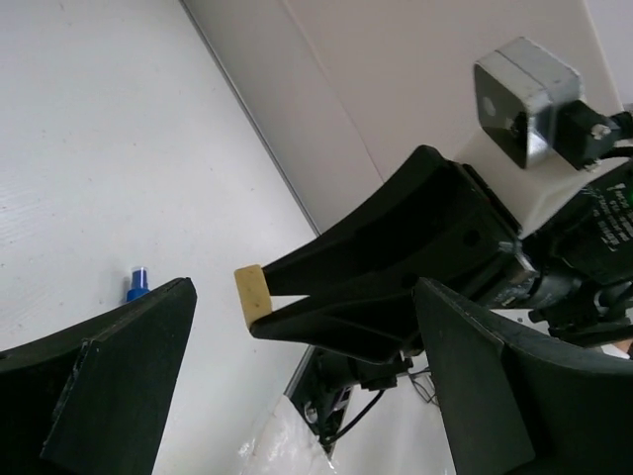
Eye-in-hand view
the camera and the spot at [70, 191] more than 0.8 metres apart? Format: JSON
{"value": false}
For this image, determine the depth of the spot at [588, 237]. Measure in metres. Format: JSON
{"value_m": 0.202}
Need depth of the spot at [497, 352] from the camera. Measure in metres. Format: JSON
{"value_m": 0.080}
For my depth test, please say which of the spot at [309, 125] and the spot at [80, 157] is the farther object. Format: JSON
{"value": "spot at [309, 125]"}
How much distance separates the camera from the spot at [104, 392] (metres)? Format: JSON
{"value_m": 0.087}
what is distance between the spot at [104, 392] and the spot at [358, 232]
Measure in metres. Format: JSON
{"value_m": 0.141}
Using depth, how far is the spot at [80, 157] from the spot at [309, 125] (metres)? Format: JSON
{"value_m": 0.457}
